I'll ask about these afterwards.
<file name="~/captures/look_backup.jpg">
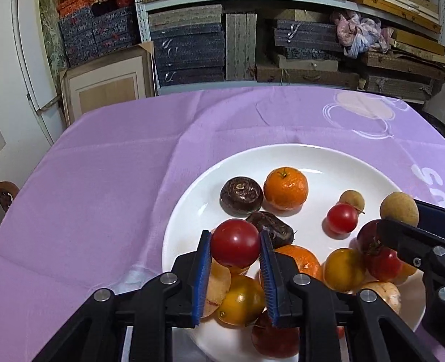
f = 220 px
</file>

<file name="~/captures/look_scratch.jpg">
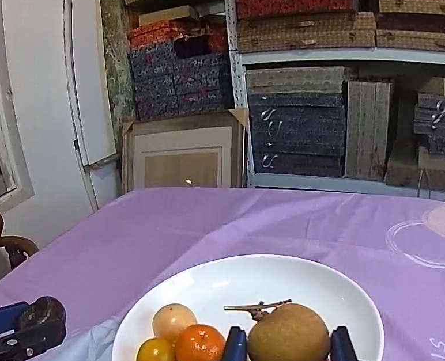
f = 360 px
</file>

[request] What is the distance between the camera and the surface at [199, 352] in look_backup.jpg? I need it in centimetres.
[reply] Approx. 14.2 centimeters
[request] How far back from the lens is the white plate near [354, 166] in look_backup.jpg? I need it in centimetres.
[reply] Approx. 23.7 centimeters
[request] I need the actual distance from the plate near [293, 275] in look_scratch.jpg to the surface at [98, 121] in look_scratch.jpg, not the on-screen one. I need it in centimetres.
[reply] Approx. 149.7 centimeters
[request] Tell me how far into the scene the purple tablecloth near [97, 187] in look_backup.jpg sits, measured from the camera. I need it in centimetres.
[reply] Approx. 30.1 centimeters
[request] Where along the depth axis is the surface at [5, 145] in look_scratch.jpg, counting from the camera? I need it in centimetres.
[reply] Approx. 133.6 centimeters
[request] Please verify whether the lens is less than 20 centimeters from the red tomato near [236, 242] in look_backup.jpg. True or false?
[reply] True
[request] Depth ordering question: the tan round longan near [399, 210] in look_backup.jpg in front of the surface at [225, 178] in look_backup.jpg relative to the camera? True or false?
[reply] True
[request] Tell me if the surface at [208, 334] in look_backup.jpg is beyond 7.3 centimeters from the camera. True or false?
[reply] True
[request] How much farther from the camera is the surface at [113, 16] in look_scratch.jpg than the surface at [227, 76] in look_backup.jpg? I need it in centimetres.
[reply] 45.5 centimeters
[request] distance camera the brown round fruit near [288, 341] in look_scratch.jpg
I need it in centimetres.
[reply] Approx. 10.3 centimeters
